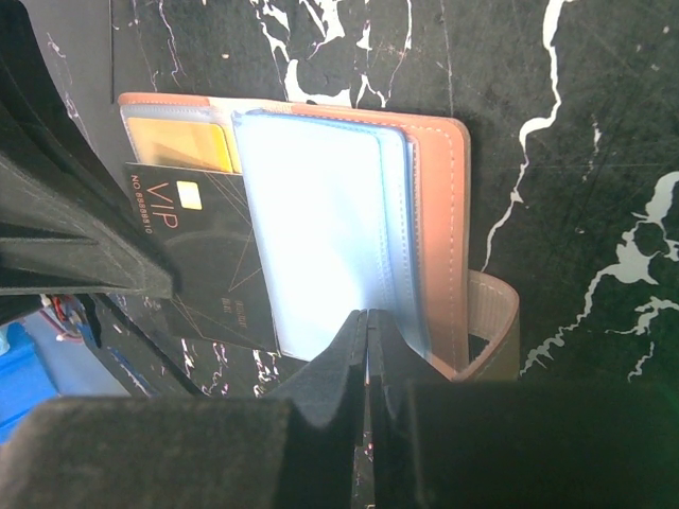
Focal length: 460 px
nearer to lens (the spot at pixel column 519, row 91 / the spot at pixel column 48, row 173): the spot at pixel column 519, row 91
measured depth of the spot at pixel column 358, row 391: 80 mm
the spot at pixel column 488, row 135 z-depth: 105 mm
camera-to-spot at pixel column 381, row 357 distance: 98 mm
